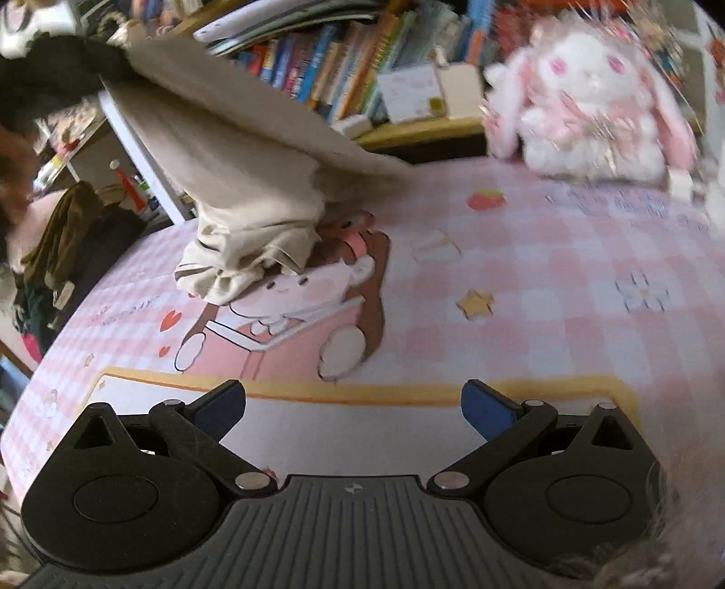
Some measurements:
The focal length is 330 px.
1. Estimate how far from the lens pixel column 393, row 175 is. Round it. Spell it out.
thirty-nine centimetres
2. In this image, which is closer: the pink-and-white plush rabbit at column 589, row 95 or pixel column 539, row 397?
pixel column 539, row 397
3. From the camera, how far is the cream garment at column 235, row 172? Round it. Spell it out.
twenty-seven centimetres
